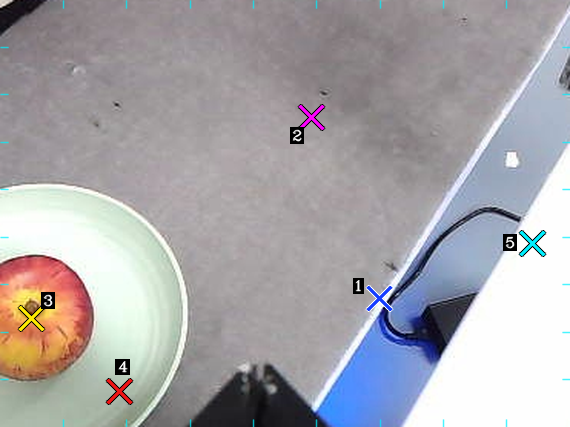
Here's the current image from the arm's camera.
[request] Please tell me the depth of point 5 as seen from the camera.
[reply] 50.7cm
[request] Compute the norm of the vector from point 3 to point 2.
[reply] 26.8cm
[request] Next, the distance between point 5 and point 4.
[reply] 30.4cm
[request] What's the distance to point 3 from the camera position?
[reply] 41.1cm
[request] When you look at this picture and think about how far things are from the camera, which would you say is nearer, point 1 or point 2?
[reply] point 1
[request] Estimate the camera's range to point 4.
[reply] 43.0cm
